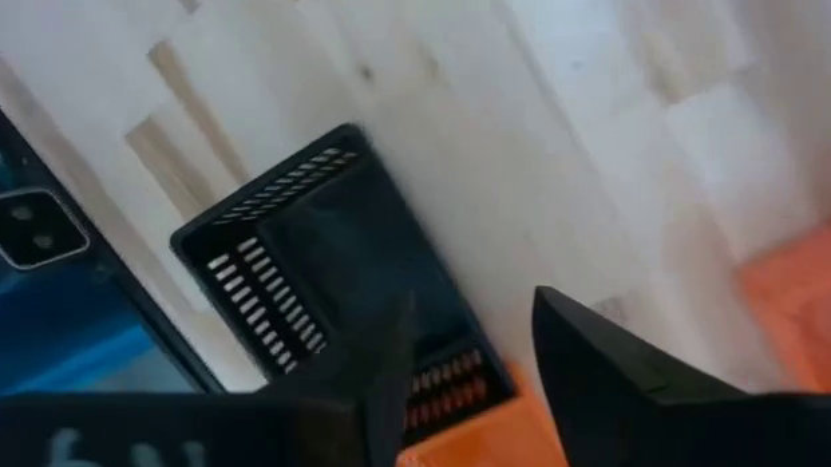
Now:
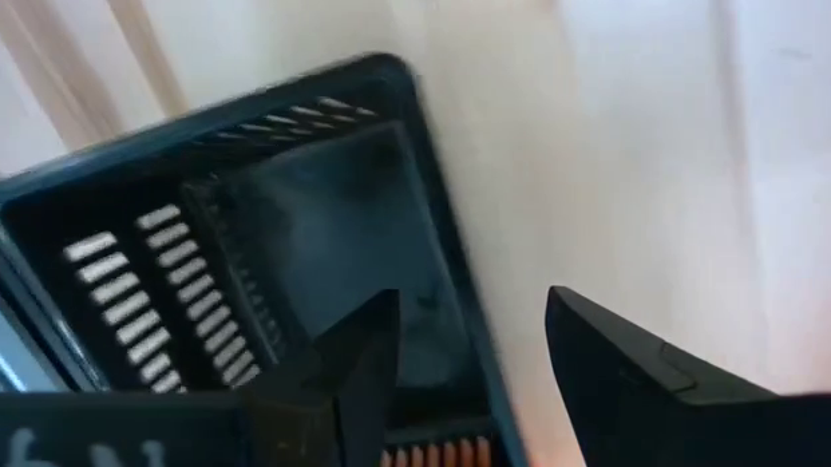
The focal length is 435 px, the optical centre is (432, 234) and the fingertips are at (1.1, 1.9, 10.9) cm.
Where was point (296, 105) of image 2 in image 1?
[301, 164]
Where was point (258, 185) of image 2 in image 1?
[299, 215]
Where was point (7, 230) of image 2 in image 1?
[184, 254]
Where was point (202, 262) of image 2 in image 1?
[275, 269]
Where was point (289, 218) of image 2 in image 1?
[320, 234]
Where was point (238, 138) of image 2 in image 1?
[276, 189]
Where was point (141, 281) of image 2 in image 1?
[245, 280]
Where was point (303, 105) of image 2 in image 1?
[304, 163]
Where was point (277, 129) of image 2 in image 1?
[295, 180]
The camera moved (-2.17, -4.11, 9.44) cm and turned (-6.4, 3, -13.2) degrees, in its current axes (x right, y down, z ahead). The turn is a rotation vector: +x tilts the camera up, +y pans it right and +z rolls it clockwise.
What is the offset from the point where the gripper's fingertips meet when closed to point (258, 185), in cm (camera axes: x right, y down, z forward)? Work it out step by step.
Same point in image 1: (299, 215)
Lens distortion: small
With the camera's turn undone = (299, 215) rotated by (6.4, -3, 13.2) degrees = (285, 132)
Parallax in y = 132 − 185 = -53 px
Pixels from centre = 132 − 234 = -102 px
Depth = (focal length × move down − pixels from centre × move ahead) / parallax = (435 × (-4.11) − (-102) × 9.44) / (-53) = (-1787.85 − (-962.88)) / (-53) = -824.97 / (-53) = 15.6 cm
Right of the camera = (x − centre x) × depth / focal length = (258 − 432) × 15.6 / 435 = -6.2 cm
Down from the camera = (y − centre y) × depth / focal length = (185 − 234) × 15.6 / 435 = -1.8 cm
Offset = (right, down, depth) − fingertips = (-6.2, -1.8, 15.6) − (1.1, 1.9, 10.9) = (-7.3, -3.7, 4.7) cm
If I closed now, would that point be between the fingertips? no
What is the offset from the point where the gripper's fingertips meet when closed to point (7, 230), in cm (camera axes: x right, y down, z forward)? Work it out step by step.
Same point in image 1: (184, 254)
Lens distortion: small
With the camera's turn undone = (184, 254) rotated by (6.4, -3, 13.2) degrees = (158, 143)
Parallax in x = 158 − 7 = 151 px
Pixels from centre = 158 − 432 = -274 px
Depth = (focal length × move right − pixels from centre × move ahead) / parallax = (435 × (-2.17) − (-274) × 9.44) / 151 = (-943.95 − (-2586.56)) / 151 = 1642.61 / 151 = 10.9 cm
Right of the camera ≈ -10.8 cm
Down from the camera ≈ -0.1 cm
Offset = (right, down, depth) − fingertips = (-10.8, -0.1, 10.9) − (1.1, 1.9, 10.9) = (-11.9, -2.0, 0.0) cm
If I closed now, would that point be between the fingertips? no
